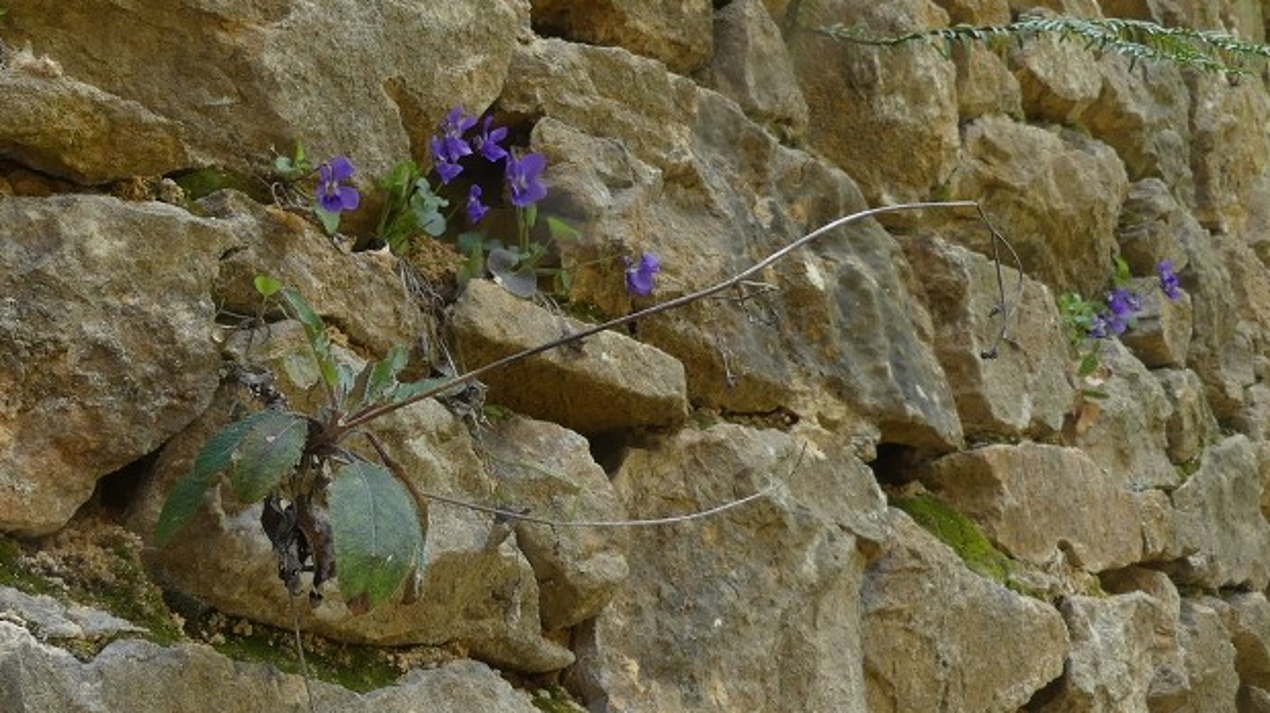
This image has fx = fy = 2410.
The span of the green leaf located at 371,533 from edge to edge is 32 millimetres.
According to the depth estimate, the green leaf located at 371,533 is 881 millimetres from the camera.
